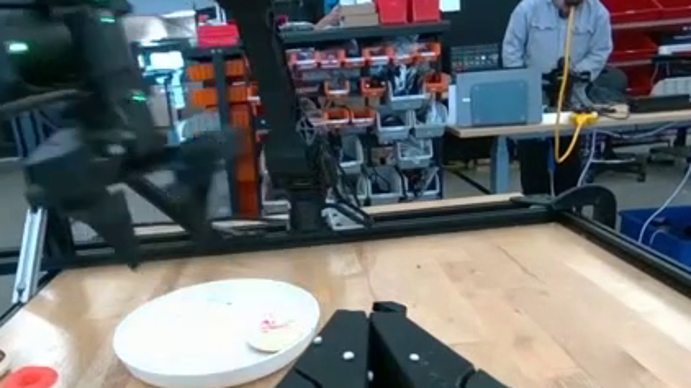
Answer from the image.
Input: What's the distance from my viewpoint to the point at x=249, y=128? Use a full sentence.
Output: The distance between the lens and the point at x=249, y=128 is 2.432 m.
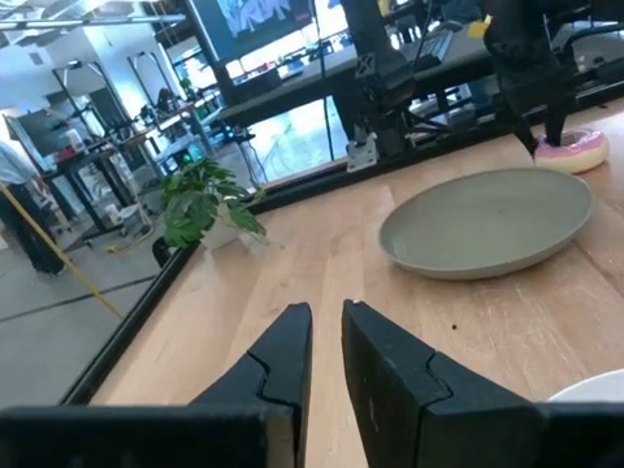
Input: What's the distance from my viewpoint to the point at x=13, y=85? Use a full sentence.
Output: The distance between the lens and the point at x=13, y=85 is 4.014 m.
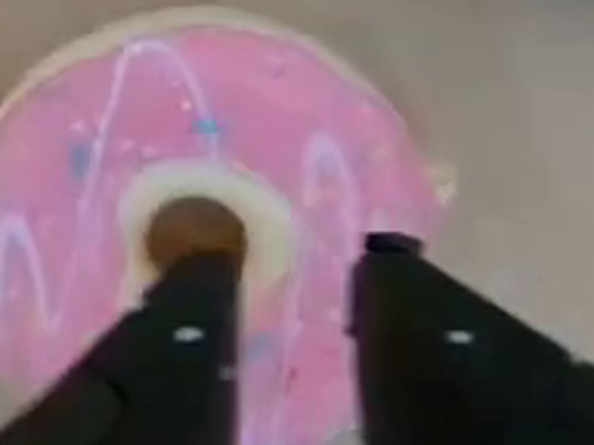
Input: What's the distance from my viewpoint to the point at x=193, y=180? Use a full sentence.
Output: The distance between the lens and the point at x=193, y=180 is 0.169 m.
